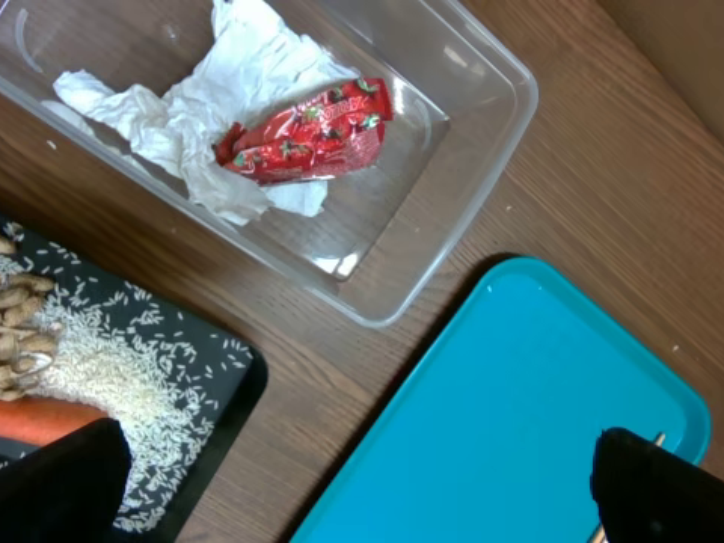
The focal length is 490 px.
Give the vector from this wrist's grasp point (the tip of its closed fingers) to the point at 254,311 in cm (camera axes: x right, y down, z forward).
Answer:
(-8.1, -0.4, 27.4)

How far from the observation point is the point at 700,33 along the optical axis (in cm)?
37.8

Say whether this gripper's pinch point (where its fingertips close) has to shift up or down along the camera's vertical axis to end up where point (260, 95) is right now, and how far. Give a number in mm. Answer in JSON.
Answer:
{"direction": "up", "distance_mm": 152}

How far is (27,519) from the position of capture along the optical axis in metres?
0.068

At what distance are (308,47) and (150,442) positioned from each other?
0.303m

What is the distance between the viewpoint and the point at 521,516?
1.466 feet

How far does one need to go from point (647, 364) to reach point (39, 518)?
0.498 meters

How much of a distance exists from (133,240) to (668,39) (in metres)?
0.452

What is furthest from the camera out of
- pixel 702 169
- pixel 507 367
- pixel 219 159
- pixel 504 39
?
pixel 702 169

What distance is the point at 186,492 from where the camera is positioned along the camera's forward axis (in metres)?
0.365

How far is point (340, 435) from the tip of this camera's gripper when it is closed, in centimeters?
31.8

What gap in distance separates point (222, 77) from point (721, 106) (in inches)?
16.44

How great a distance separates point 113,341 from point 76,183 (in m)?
0.111

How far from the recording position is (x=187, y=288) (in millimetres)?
356

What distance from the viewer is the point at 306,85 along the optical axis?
13.16 inches

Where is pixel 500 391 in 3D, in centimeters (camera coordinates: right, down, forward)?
(12.0, 10.4, 42.6)

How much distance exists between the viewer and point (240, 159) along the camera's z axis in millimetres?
299

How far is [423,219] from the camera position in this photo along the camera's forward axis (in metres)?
0.394

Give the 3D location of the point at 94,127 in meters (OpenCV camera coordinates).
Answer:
(-0.180, -0.097, 0.327)

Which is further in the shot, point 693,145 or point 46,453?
point 693,145

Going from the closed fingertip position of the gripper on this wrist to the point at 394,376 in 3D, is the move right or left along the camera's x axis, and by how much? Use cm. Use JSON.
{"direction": "right", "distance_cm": 2.7}

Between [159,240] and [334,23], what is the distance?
7.95 inches

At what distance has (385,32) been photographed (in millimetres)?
345

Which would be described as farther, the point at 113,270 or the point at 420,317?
the point at 420,317

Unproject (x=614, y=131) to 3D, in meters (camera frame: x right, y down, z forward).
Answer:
(0.222, -0.122, 0.427)

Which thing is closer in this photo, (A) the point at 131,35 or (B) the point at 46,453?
(B) the point at 46,453

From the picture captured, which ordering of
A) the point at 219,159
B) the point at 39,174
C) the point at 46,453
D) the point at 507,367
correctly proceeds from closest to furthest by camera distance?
the point at 46,453, the point at 219,159, the point at 39,174, the point at 507,367
